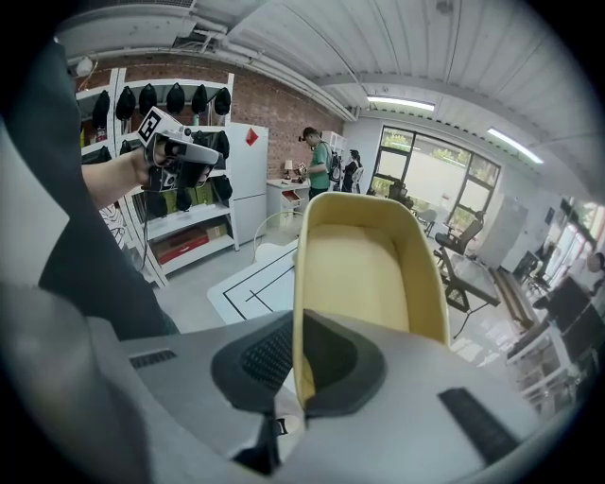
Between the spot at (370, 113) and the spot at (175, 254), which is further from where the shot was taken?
The spot at (370, 113).
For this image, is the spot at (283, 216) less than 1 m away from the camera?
No.
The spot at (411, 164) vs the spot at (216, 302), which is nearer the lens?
The spot at (216, 302).
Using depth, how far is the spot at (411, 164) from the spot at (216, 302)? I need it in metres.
4.73 m.
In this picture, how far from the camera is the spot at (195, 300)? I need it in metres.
1.13 m.
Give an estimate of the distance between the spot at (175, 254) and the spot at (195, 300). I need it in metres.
0.58 m.
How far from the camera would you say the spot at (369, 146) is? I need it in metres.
3.43 m.
